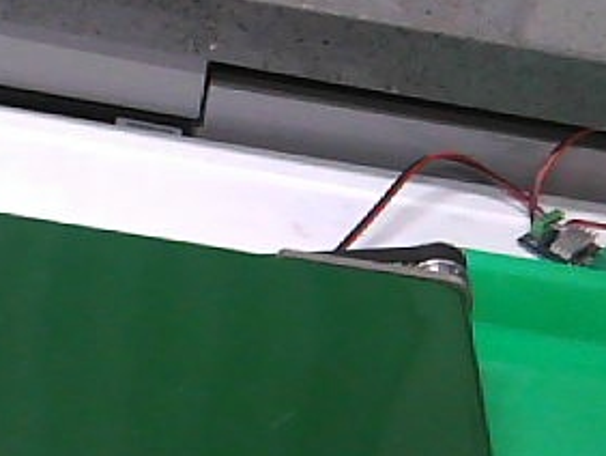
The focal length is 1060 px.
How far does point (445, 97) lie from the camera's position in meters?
0.569

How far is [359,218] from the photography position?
0.568 meters

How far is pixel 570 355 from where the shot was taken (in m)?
0.511

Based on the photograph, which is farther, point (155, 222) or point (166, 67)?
point (166, 67)

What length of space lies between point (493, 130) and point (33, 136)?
0.820 feet

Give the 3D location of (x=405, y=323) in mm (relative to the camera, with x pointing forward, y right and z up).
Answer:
(403, 38, -36)

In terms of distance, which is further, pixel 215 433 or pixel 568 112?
pixel 568 112

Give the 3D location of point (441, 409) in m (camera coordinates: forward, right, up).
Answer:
(0.371, 0.048, -0.063)

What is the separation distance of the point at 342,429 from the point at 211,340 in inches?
2.25

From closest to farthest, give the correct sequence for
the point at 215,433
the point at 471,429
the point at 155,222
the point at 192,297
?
the point at 215,433, the point at 471,429, the point at 192,297, the point at 155,222

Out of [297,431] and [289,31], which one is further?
[289,31]

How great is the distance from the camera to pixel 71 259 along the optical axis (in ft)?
1.291

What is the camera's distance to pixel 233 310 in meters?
0.390

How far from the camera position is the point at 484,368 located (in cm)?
49.4

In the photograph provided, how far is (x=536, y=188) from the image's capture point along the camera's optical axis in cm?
60.5

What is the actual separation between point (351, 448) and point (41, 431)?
102 millimetres

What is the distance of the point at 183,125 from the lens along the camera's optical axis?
1.966 feet

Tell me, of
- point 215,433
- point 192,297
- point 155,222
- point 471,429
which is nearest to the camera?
point 215,433

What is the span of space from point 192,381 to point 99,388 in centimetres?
3.2

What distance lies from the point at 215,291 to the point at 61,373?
7.3cm

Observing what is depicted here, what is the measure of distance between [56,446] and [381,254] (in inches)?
6.68

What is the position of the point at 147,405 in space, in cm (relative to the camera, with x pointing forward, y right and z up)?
(34.5, -5.1, -5.9)

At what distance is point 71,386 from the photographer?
344 millimetres
